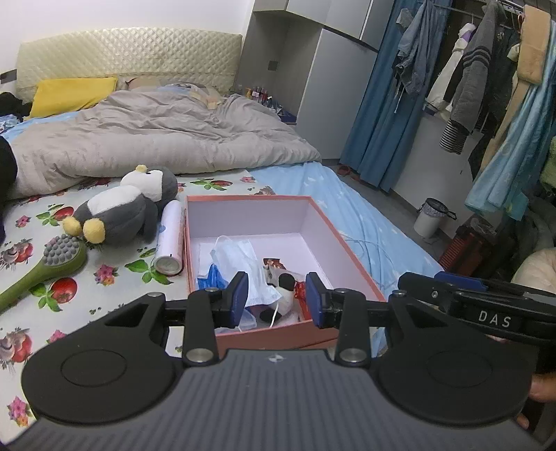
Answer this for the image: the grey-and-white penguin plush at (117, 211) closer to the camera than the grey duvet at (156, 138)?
Yes.

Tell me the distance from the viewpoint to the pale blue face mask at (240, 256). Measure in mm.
491 millimetres.

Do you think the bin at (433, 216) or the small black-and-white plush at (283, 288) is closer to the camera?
The small black-and-white plush.

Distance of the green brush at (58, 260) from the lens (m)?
0.390 metres.

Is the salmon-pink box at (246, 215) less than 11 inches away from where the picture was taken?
No.

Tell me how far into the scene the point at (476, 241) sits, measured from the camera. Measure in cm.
128.6 centimetres.

